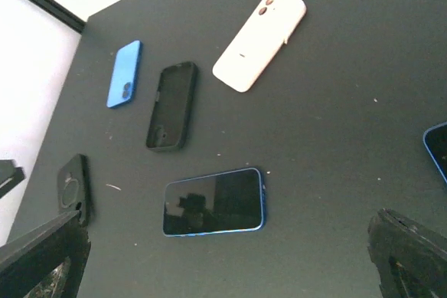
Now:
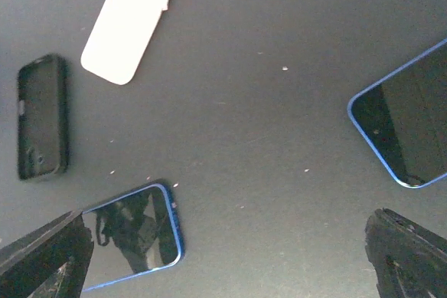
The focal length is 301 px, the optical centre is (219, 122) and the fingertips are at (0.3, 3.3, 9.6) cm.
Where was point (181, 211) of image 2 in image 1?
[269, 192]
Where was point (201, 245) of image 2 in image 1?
[280, 220]
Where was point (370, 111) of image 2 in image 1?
[442, 141]
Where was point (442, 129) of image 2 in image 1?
out of view
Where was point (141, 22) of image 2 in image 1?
[265, 49]
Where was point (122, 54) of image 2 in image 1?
[245, 69]
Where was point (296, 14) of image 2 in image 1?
[393, 61]
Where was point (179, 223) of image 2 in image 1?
[265, 200]
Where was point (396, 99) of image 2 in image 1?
out of view
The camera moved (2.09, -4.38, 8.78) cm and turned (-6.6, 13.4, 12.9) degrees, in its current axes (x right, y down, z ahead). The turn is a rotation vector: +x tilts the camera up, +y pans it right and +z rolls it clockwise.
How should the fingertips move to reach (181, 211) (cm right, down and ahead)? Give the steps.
Match in image 1: (269, 192)
Lens distortion: small
Without the rotation = (269, 192) rotated by (6.6, -13.4, -12.9) degrees = (208, 151)
Shift in y = 151 - 211 = -60 px
Pixels from centre = 151 - 122 = 29 px
Depth = (focal length * move down - pixels from centre * move ahead) / shift = (301 * (-4.38) - 29 * 8.78) / (-60) = (-1318.38 - 254.62) / (-60) = -1573 / (-60) = 26.2 cm
Right of the camera = (x - centre x) * depth / focal length = (181 - 219) * 26.2 / 301 = -3.3 cm
Down from the camera = (y - centre y) * depth / focal length = (211 - 122) * 26.2 / 301 = 7.7 cm
Offset = (right, down, depth) - fingertips = (-3.3, 7.7, 26.2) - (0.3, 3.3, 9.6) = (-3.6, 4.4, 16.6) cm
Between the fingers? no
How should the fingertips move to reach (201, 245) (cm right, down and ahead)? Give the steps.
Match in image 1: (280, 220)
Lens distortion: small
Without the rotation = (280, 220) rotated by (6.6, -13.4, -12.9) degrees = (224, 174)
Shift in y = 174 - 245 = -71 px
Pixels from centre = 174 - 122 = 52 px
Depth = (focal length * move down - pixels from centre * move ahead) / shift = (301 * (-4.38) - 52 * 8.78) / (-71) = (-1318.38 - 456.56) / (-71) = -1774.94 / (-71) = 25.0 cm
Right of the camera = (x - centre x) * depth / focal length = (201 - 219) * 25.0 / 301 = -1.5 cm
Down from the camera = (y - centre y) * depth / focal length = (245 - 122) * 25.0 / 301 = 10.2 cm
Offset = (right, down, depth) - fingertips = (-1.5, 10.2, 25.0) - (0.3, 3.3, 9.6) = (-1.8, 6.9, 15.4) cm
Between the fingers? no
